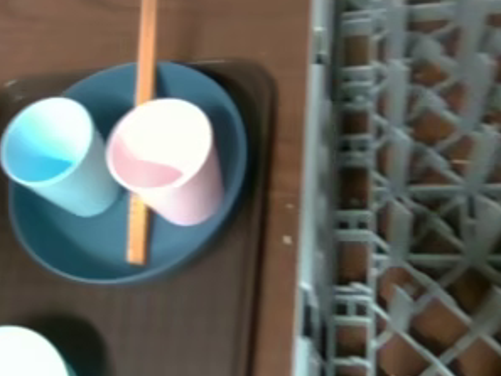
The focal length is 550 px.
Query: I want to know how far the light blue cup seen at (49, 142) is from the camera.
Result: I'd say 45.0 centimetres.
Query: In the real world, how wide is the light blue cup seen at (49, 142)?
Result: Close to 7.1 centimetres.
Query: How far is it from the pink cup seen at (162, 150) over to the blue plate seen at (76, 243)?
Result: approx 11.5 centimetres
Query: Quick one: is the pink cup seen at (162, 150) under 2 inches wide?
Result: No.
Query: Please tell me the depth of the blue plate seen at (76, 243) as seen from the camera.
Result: About 47.5 centimetres.
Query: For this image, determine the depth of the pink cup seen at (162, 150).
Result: Looks like 43.0 centimetres.
